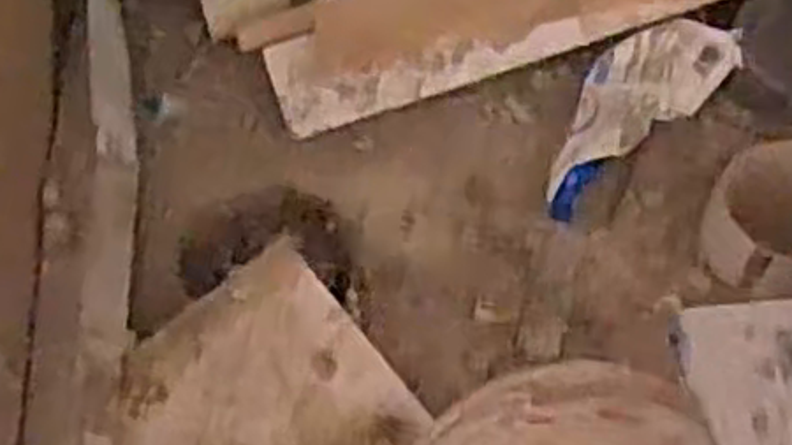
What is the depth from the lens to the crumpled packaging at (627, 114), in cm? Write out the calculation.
Opposite edges: (546, 199), (739, 33)
Physical span across the view ≈ 17.1 cm
Span in pixels = √((739 − 546)² + (199 − 33)²) = 255 px
Focal length ≈ 1190 px
Distance from the camera = focal length × physical span / span in pixels = 1190 × 17.1 / 255 = 79.8 cm
